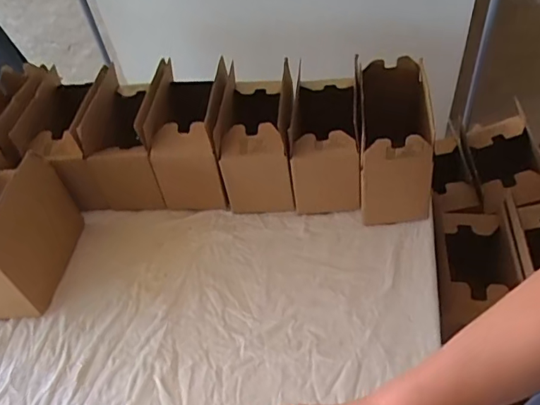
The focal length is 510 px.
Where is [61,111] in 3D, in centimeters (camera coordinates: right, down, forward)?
(-37.2, -16.2, 91.0)

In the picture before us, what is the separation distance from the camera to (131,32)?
125.5 centimetres

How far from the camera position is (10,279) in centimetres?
71.4

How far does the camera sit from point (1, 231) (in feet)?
2.28

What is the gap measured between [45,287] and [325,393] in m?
0.45

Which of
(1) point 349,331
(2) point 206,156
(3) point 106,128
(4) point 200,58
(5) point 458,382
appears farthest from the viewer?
(4) point 200,58

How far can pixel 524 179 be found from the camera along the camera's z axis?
95.3cm

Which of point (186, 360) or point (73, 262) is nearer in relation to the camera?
point (186, 360)

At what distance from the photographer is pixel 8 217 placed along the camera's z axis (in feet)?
2.31

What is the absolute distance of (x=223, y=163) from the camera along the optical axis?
2.636ft

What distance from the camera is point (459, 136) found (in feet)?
3.57

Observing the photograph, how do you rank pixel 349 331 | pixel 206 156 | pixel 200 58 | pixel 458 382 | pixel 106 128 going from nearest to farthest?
pixel 458 382
pixel 349 331
pixel 206 156
pixel 106 128
pixel 200 58

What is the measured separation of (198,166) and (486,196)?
540 mm

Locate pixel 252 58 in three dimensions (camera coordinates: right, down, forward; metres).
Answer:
(-0.041, -0.335, 1.189)

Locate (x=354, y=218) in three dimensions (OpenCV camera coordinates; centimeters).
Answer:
(14.2, 2.7, 85.1)

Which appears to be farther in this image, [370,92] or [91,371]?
[370,92]

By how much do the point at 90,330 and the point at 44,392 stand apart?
10.2 centimetres

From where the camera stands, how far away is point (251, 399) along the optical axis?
0.67m

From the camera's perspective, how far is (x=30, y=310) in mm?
773

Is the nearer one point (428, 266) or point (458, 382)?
point (458, 382)

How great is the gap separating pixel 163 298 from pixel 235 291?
0.366 ft

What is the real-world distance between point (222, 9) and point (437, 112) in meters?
0.54

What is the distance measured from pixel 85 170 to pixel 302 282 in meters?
0.41
